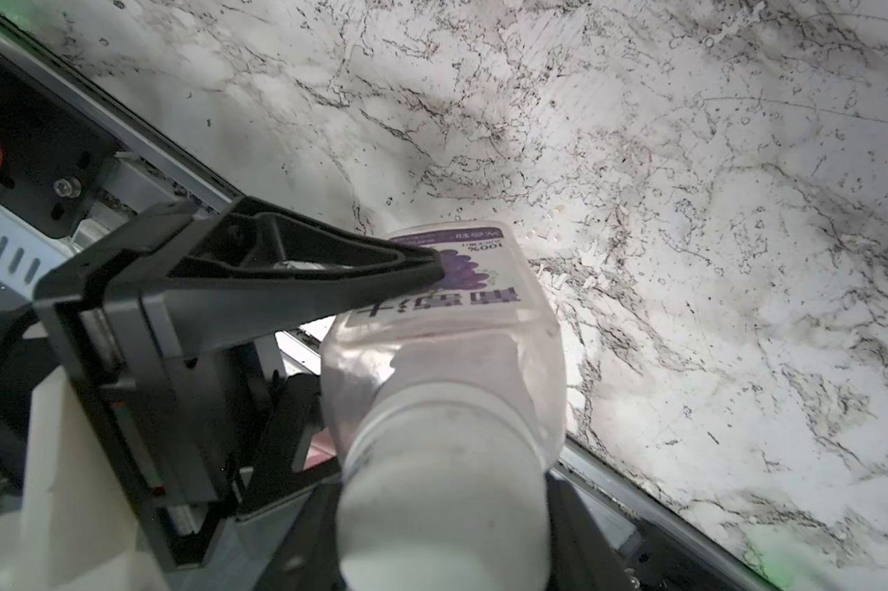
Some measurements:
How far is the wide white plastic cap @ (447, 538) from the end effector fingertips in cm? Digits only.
2.0

